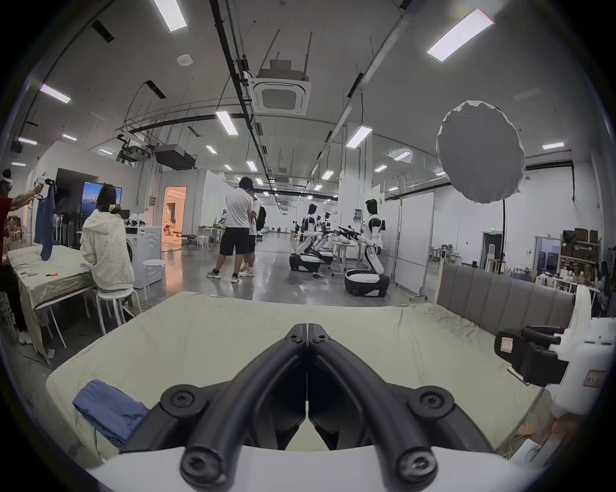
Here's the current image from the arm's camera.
Prompt: Compute the depth of pixel (171,131) in camera coordinates.
Response: about 516 cm

Prompt: Who is nearer to the camera, pixel (394,99) or pixel (381,326)?
Response: pixel (381,326)

Prompt: What's the camera depth reading for pixel (452,176)?
Response: about 120 cm

Prompt: What distance is pixel (165,147) from the camera at?
Response: about 440 cm

Prompt: Work out whether pixel (390,96) or pixel (358,152) is the more distant one.
Response: pixel (358,152)

Prompt: I want to know how far pixel (452,176) is from pixel (165,147).
Response: about 752 cm

Prompt: Can you estimate how far pixel (390,96) is from pixel (394,99)?
Response: about 18 cm

